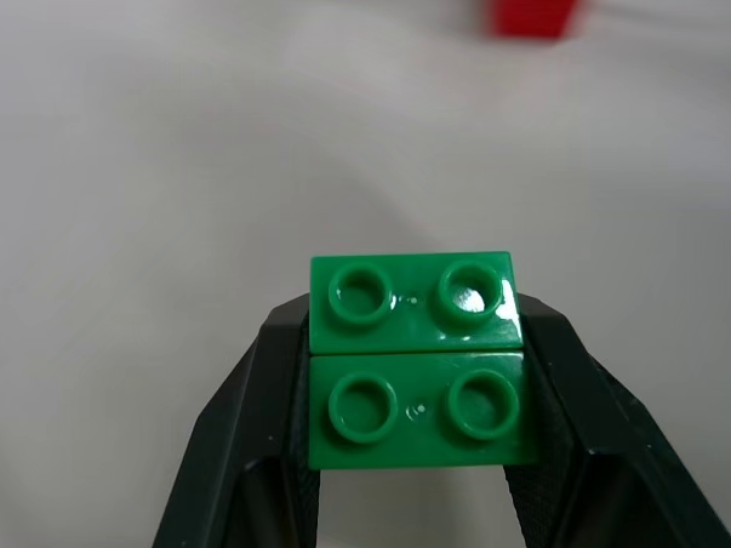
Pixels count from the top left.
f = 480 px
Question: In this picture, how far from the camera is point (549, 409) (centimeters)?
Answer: 6.6 centimeters.

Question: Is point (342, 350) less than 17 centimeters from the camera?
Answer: Yes.

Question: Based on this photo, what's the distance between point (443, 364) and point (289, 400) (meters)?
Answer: 0.025 meters.

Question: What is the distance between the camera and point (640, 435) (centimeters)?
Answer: 6.1 centimeters.

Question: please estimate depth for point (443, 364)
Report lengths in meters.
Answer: 0.075 meters.

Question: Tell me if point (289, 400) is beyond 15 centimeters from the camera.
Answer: No.

